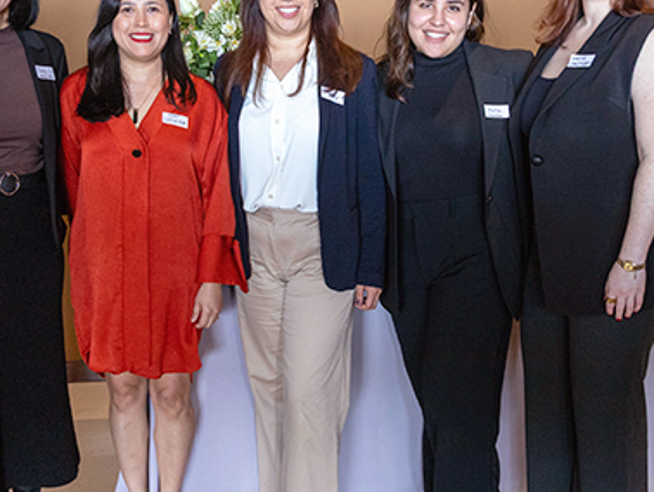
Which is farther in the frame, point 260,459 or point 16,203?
point 260,459

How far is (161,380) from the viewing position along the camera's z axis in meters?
2.39

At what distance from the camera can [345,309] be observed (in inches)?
90.9

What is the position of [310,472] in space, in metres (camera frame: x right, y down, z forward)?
(-0.05, 0.63, 2.37)

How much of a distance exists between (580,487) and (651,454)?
2.34 ft

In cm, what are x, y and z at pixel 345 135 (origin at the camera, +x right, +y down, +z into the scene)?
(5, -28, 217)

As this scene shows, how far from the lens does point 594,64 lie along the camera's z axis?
2084mm

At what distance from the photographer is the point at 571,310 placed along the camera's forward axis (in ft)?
7.24

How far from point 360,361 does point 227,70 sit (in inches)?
39.5

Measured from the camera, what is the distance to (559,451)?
2.40 metres

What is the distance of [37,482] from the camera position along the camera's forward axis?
233 centimetres

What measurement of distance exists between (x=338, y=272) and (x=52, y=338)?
81 cm

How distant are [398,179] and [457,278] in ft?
1.01

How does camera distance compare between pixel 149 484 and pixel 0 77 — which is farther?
pixel 149 484

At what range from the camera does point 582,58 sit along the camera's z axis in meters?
2.10

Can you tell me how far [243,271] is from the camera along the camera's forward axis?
90.0 inches

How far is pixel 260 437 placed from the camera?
252 cm

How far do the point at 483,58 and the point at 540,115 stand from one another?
0.23 metres

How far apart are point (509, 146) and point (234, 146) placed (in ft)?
2.37

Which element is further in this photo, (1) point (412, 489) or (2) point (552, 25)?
(1) point (412, 489)

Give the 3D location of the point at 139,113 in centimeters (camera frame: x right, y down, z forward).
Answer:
(-49, -35, 217)
